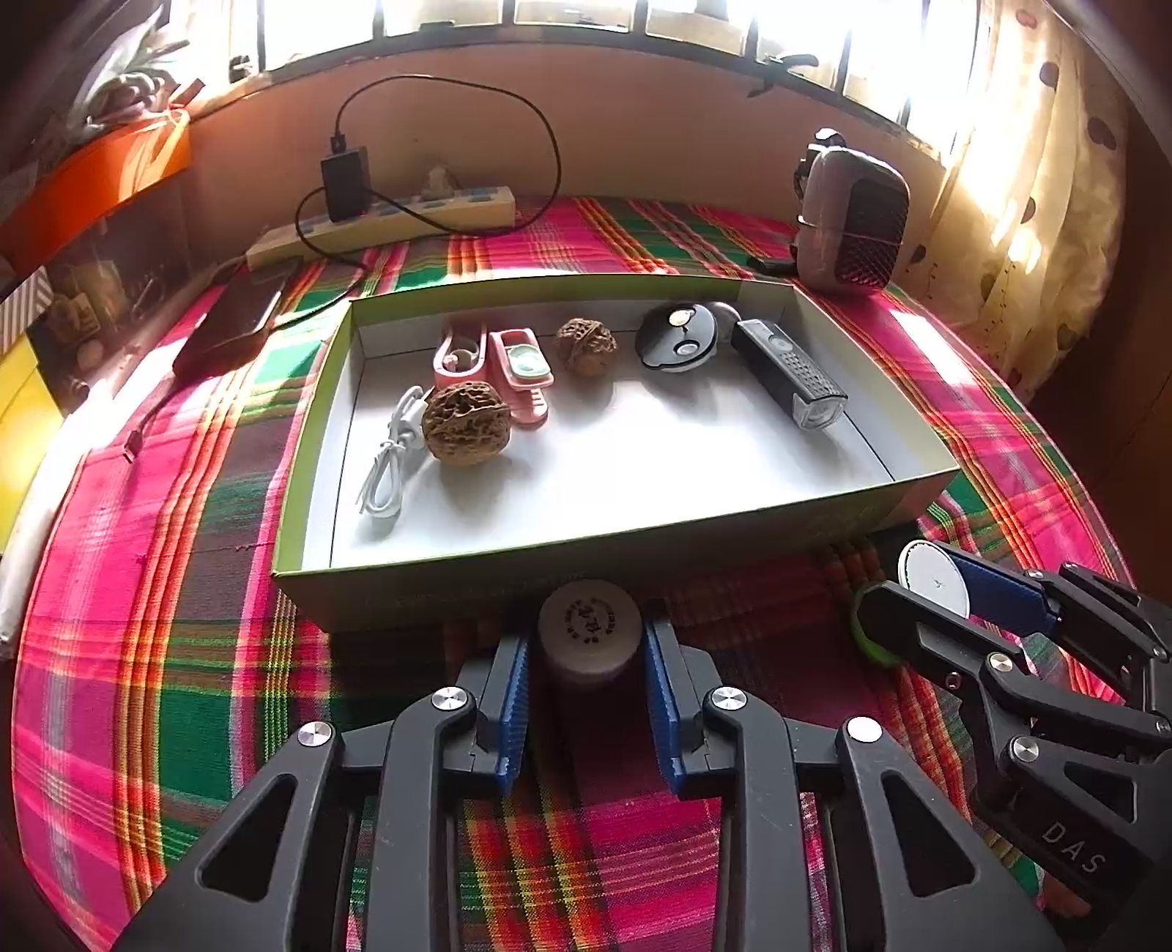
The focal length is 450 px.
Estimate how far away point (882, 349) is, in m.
0.266
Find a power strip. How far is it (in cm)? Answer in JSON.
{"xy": [389, 220], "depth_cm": 30.6}
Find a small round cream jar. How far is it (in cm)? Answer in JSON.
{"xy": [590, 634], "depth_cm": 10.9}
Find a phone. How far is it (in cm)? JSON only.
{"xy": [235, 323], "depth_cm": 21.1}
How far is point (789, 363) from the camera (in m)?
0.187
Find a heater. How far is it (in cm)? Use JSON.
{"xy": [854, 220], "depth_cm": 25.3}
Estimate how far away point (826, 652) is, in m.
0.127
